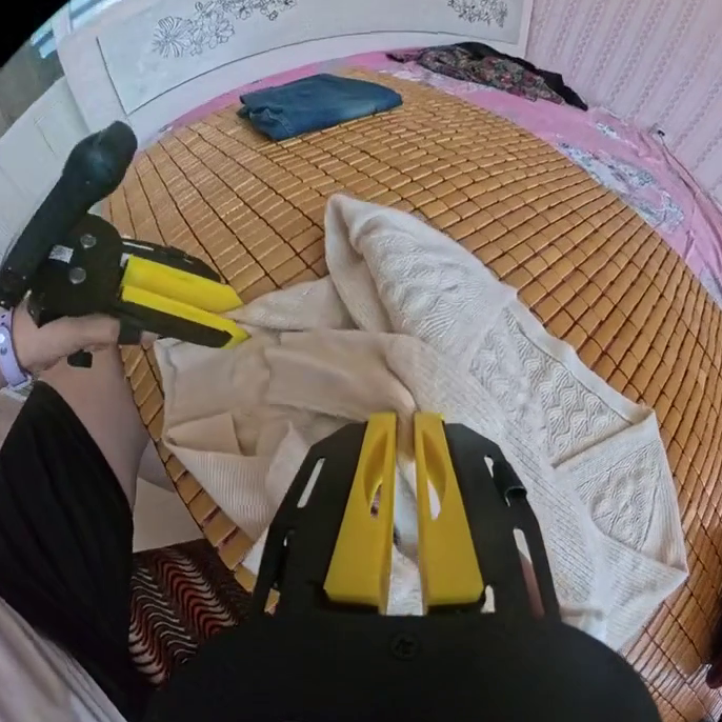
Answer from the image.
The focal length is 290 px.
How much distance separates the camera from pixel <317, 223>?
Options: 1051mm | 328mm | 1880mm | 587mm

328mm

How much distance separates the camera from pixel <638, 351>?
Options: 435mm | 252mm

252mm

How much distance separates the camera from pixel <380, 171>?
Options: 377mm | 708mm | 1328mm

377mm

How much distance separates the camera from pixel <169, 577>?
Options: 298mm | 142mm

298mm

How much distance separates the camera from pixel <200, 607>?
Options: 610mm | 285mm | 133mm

285mm

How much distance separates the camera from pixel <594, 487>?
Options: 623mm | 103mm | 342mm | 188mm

188mm

